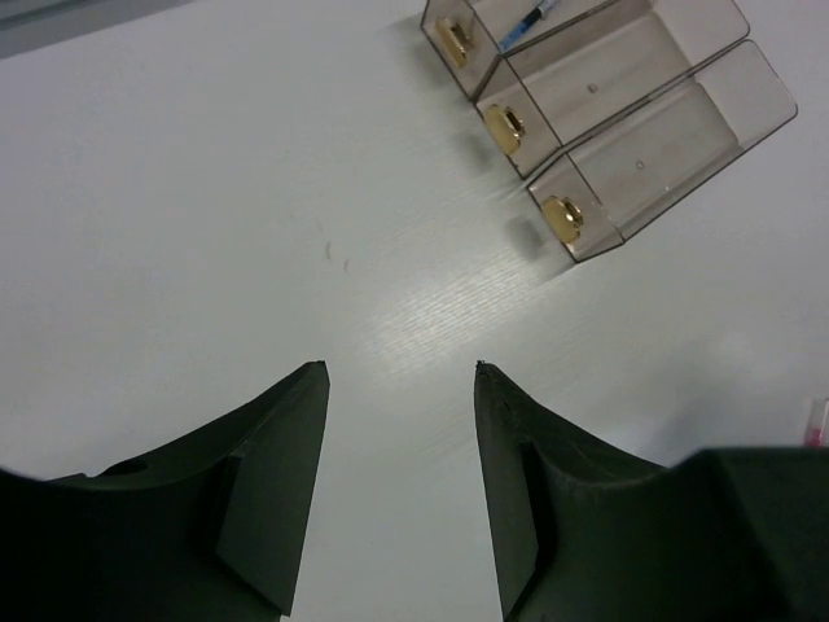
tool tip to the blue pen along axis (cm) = 37.8
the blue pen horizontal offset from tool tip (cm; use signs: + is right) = +9.1
